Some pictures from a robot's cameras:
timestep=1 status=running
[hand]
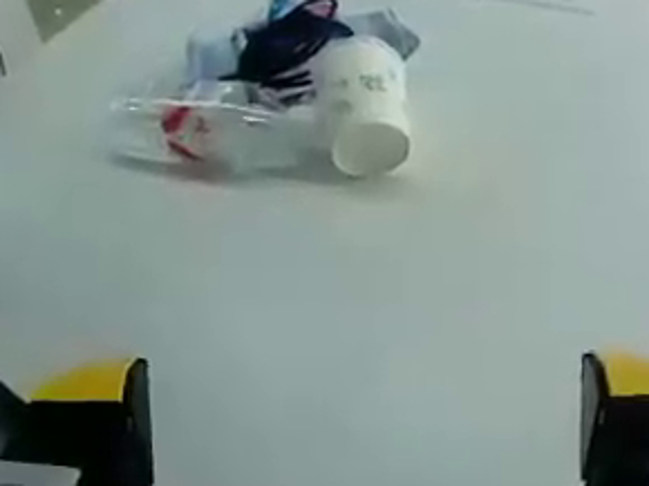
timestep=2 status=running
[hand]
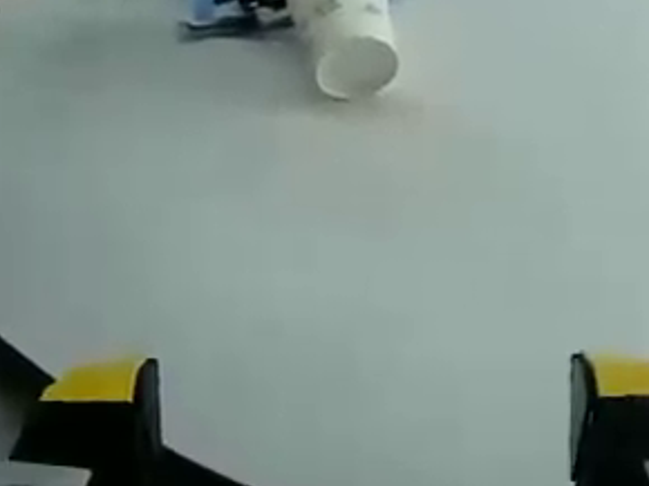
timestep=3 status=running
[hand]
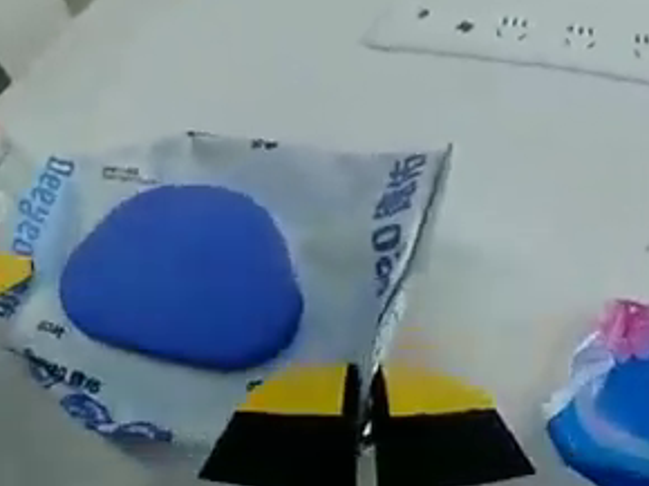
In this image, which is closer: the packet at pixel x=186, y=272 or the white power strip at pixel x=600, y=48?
the packet

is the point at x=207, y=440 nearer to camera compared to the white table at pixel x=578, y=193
yes

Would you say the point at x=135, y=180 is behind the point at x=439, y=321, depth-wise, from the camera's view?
yes

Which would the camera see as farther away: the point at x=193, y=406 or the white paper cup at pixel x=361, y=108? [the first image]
the white paper cup at pixel x=361, y=108

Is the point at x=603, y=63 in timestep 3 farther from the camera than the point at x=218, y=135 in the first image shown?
no

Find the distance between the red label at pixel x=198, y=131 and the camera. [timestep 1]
about 32.3 cm

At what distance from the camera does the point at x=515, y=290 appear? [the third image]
about 17.1 cm

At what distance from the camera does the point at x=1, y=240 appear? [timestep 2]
about 27.3 cm

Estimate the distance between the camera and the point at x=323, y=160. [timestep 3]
about 18.1 cm

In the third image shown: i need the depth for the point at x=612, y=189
about 17.6 cm

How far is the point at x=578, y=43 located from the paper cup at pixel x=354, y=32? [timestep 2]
about 18.6 cm

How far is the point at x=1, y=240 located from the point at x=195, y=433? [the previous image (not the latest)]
about 19.6 cm

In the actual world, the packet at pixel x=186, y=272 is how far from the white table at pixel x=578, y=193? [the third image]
about 16.4 cm

